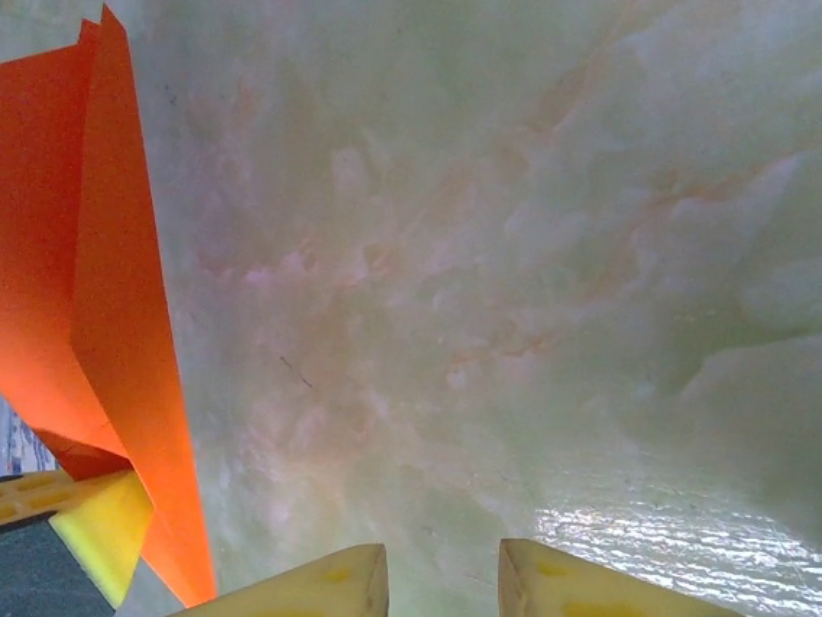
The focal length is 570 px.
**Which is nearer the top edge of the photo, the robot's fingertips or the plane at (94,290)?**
The plane at (94,290).

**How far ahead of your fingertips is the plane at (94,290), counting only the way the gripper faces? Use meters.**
0.078

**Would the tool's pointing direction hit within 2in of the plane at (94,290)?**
No.

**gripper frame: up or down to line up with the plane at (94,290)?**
up

